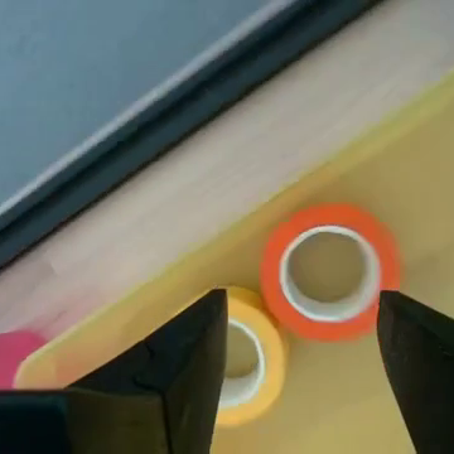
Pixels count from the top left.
(1) What's the actual width across the orange tape roll at (336,320)?
Solution: 0.059 m
(2) Estimate the distance from the camera to the orange tape roll at (336,320).
Solution: 0.175 m
